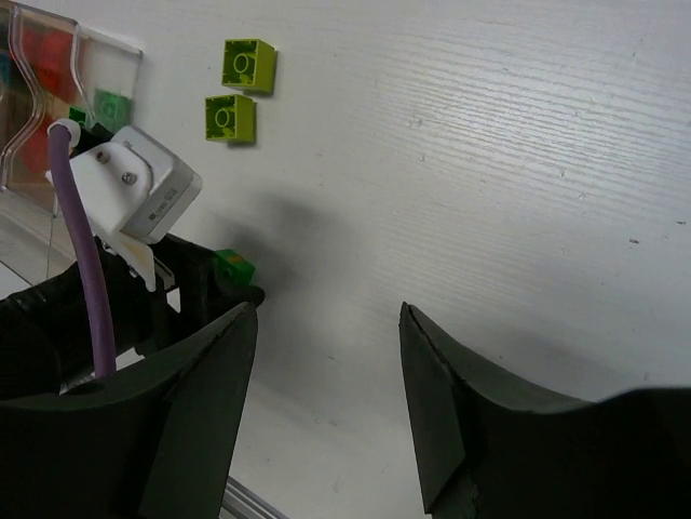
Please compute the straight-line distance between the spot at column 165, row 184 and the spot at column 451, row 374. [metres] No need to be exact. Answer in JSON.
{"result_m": 0.16}
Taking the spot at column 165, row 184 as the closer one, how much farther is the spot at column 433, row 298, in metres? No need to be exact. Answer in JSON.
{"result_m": 0.09}
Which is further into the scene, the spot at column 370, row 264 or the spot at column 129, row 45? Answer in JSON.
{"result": "spot at column 129, row 45"}
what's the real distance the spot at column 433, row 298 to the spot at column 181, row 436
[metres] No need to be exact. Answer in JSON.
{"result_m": 0.22}
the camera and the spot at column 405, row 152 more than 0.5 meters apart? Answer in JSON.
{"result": false}
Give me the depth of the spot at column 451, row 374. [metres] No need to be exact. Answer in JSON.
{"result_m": 0.09}
